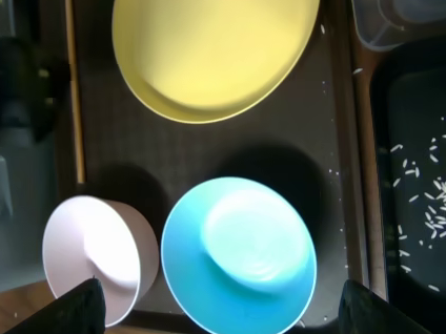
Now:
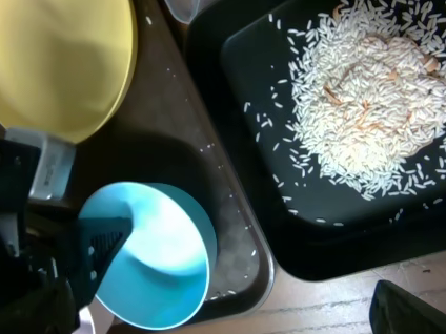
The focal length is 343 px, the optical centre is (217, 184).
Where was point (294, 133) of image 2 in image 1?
[439, 192]
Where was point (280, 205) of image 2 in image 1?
[394, 257]
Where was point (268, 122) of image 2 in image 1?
[415, 171]
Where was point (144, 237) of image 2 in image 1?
[230, 237]
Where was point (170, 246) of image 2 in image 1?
[256, 257]
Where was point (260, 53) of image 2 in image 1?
[435, 100]
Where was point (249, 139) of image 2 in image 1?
[388, 181]
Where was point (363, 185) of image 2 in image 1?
out of view
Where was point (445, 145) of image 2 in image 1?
out of view
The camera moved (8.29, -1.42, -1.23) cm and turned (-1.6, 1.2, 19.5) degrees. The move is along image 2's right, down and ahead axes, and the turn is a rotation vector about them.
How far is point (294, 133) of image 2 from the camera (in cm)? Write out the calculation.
Same point in image 1: (439, 192)
Lens distortion: small
With the camera's turn undone = (439, 192) rotated by (1.6, -1.2, -19.5) degrees = (418, 110)
Parallax in x = 418 − 294 = 124 px
Pixels from centre = 418 − 217 = 201 px
Depth = (focal length × move right − pixels from centre × move ahead) / parallax = (343 × 8.29 − 201 × (-1.23)) / 124 = (2843.47 − (-247.23)) / 124 = 3090.7 / 124 = 24.9 cm
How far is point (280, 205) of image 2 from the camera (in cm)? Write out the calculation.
Same point in image 1: (394, 257)
Lens distortion: small
With the camera's turn undone = (394, 257) rotated by (1.6, -1.2, -19.5) degrees = (397, 185)
Parallax in x = 397 − 280 = 117 px
Pixels from centre = 397 − 217 = 180 px
Depth = (focal length × move right − pixels from centre × move ahead) / parallax = (343 × 8.29 − 180 × (-1.23)) / 117 = (2843.47 − (-221.4)) / 117 = 3064.87 / 117 = 26.2 cm
